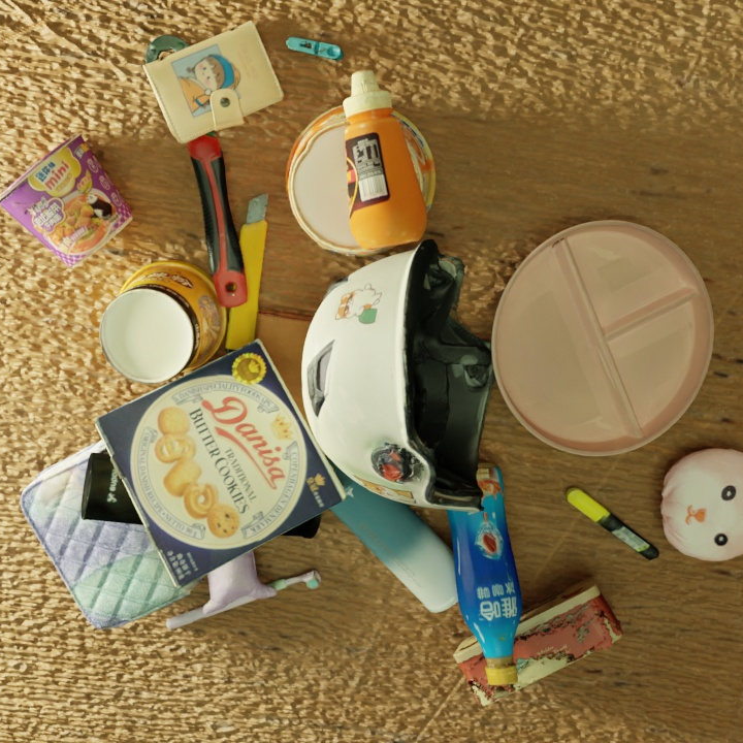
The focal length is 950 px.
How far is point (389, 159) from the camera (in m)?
0.772
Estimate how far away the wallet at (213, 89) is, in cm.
91.6
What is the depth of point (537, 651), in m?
0.963
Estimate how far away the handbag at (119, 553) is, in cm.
103.5
